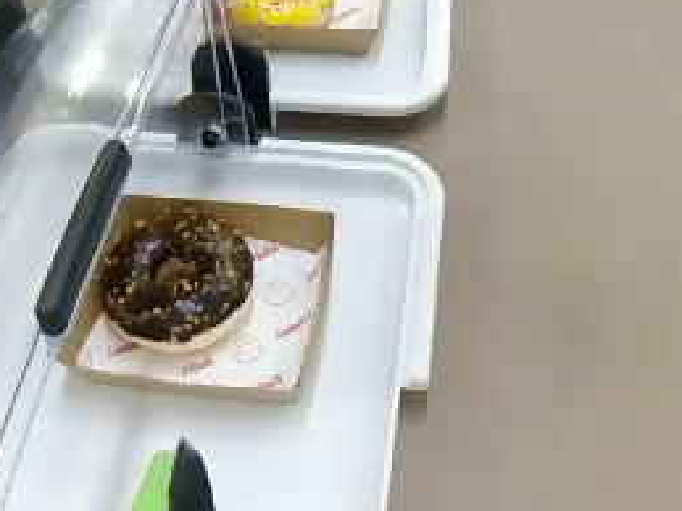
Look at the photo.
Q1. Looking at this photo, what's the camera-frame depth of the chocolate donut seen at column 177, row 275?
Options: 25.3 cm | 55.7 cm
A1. 55.7 cm

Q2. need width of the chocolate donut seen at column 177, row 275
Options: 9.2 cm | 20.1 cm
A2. 9.2 cm

